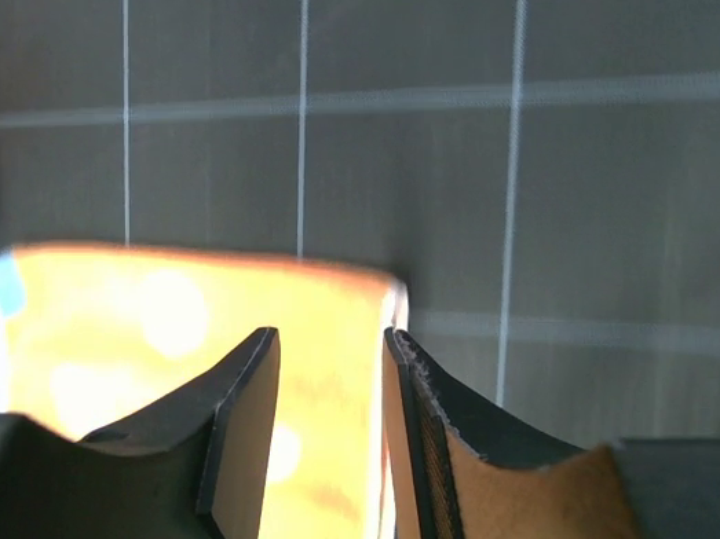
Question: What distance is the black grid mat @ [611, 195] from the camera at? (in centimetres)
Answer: 24.2 cm

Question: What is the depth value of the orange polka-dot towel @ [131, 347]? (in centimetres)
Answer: 30.4 cm

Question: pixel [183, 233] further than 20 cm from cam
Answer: Yes

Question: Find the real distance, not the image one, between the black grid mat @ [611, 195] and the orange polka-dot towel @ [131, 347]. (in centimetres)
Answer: 26.2 cm

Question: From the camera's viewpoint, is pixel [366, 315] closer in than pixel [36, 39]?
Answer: Yes

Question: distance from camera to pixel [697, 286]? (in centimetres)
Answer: 23.6 cm

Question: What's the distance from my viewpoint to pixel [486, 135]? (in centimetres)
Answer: 25.4 cm

